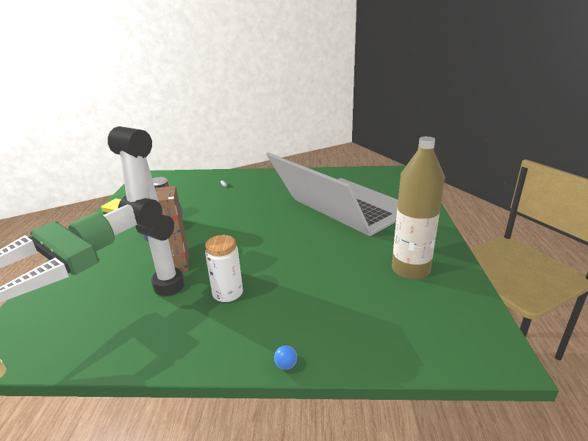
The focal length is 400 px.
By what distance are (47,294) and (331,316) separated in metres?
0.639

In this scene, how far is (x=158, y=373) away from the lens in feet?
2.312

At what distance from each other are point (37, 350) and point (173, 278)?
0.919 ft

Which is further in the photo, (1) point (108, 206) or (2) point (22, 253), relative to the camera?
(1) point (108, 206)

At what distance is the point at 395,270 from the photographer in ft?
3.048

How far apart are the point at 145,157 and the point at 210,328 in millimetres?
352

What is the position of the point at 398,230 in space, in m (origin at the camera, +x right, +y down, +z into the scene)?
(0.228, 0.022, 0.885)

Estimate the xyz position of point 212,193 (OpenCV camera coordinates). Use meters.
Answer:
(-0.272, -0.090, 1.351)

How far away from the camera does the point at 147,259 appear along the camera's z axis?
3.346 ft

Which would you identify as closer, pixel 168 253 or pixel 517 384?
pixel 517 384

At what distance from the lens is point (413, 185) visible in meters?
0.808

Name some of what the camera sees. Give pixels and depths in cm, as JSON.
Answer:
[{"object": "bottle", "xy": [418, 212], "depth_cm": 82.9}, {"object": "jar", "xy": [223, 268], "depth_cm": 81.4}, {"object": "ball", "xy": [285, 357], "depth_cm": 68.0}, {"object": "laptop", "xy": [337, 197], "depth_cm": 102.6}]

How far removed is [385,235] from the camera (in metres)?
1.077

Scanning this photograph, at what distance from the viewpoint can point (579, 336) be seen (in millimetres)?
1985

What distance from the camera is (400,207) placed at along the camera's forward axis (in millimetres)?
856

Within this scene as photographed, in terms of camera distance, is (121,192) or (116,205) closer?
(116,205)

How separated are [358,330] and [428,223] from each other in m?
0.265

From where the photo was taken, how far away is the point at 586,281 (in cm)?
163.6
